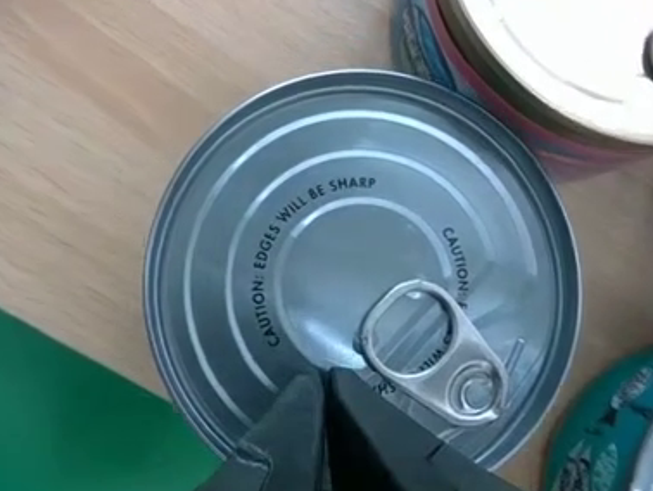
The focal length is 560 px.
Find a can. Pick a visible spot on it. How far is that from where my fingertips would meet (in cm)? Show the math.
Where the fingertips would meet: at (334, 401), depth ≈ 10.9 cm
Can: at (358, 189), depth ≈ 11.1 cm
Forward = object depth - fingertip depth = 11.1 - 10.9 = 0.2 cm
Right of the fingertips ≈ 0.5 cm
Down from the fingertips ≈ -4.1 cm
Total distance = sqrt(forward^2 + right^2 + down^2) = sqrt(0.2^2 + 0.5^2 + (-4.1)^2) = 4.1 cm
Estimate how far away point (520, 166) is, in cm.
11.3
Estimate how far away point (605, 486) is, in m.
0.12
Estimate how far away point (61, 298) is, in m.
0.13
